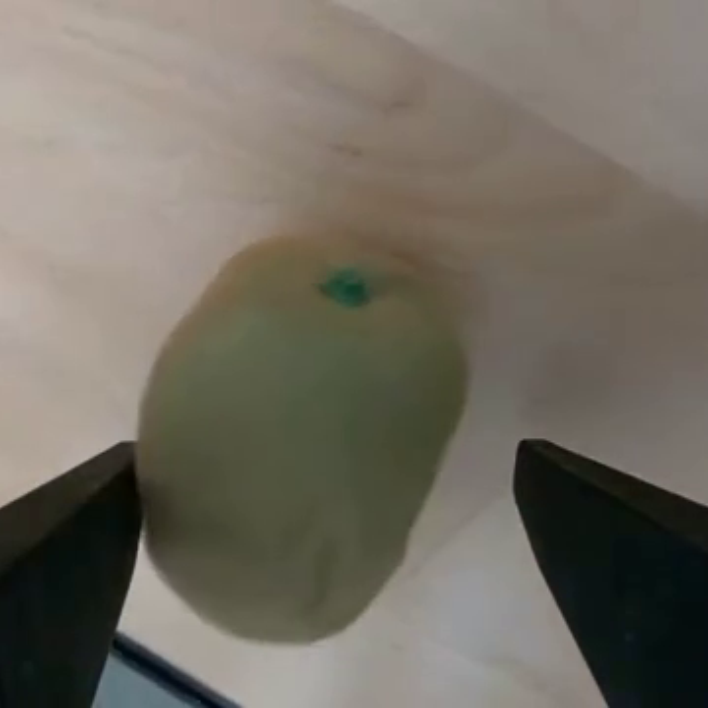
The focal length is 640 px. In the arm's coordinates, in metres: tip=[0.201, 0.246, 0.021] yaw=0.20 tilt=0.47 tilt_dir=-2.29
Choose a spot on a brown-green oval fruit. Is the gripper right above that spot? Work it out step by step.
Brown-green oval fruit: at (305, 402)
Spot straight below the gripper: (328, 464)
Error right in the image ≈ 0.000 m
Error up in the image ≈ 0.026 m
Image right, in the arm's axes = (cos(yaw), sin(yaw)) = (cos(0.20), sin(0.20)) = (0.980, 0.199)
Image up, in the arm's axes = (-sin(yaw), cos(yaw)) = (-0.199, 0.980)
Move = error right * image right + error up * image up = 0.000 * (0.980, 0.199) + 0.026 * (-0.199, 0.980) = (-0.005, 0.025) m
Goal = tip + move = (0.201, 0.246) + (-0.005, 0.025) = (0.196, 0.271) m
Length of the move = sqrt((-0.005)^2 + 0.025^2) = 0.025 m
Lined up (within 0.02 m)? 0.025 >= 0.02, so no
